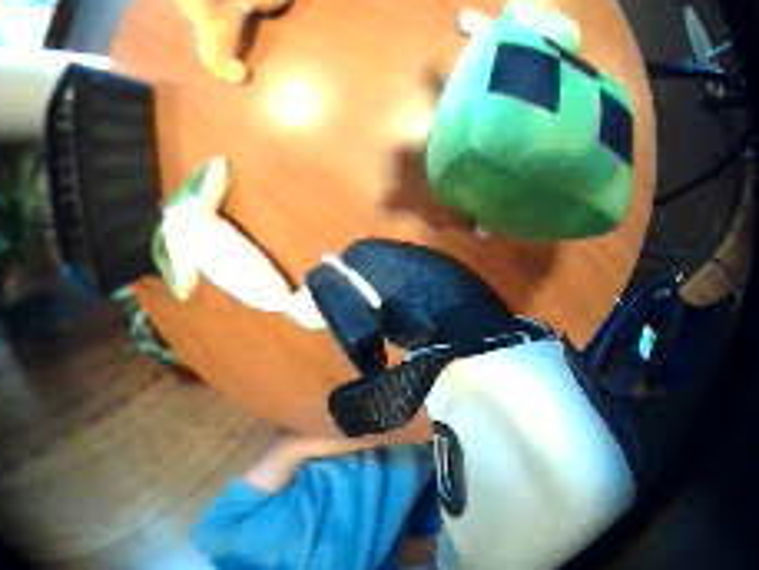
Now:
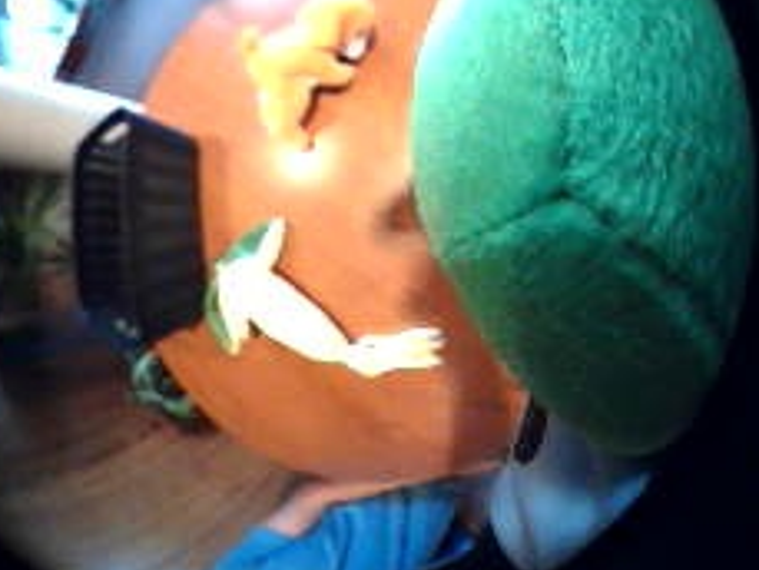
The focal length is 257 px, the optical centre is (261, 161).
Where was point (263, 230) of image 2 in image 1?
[204, 170]
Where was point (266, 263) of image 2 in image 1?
[210, 205]
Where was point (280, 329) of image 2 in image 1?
[225, 276]
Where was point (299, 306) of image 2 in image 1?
[237, 249]
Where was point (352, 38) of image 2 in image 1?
out of view
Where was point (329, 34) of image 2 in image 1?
out of view
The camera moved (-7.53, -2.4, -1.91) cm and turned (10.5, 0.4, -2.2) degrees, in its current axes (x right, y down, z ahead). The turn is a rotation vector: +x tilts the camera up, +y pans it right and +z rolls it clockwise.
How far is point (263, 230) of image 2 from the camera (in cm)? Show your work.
Same point in image 1: (204, 170)
Lens distortion: small
Without the rotation = (204, 170) rotated by (-10.5, -0.4, 2.2) degrees = (200, 216)
Shift in x = 200 - 263 = -63 px
Pixels from centre = 200 - 261 = -61 px
Depth = (focal length · move right - pixels from centre · move ahead) / shift = (257 · (-7.53) - (-61) · (-1.91)) / (-63) = (-1935.21 - 116.51) / (-63) = -2051.72 / (-63) = 32.6 cm
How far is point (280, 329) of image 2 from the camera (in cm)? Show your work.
Same point in image 1: (225, 276)
Lens distortion: too large to triangulate
Depth by eye ≈ 25.9 cm
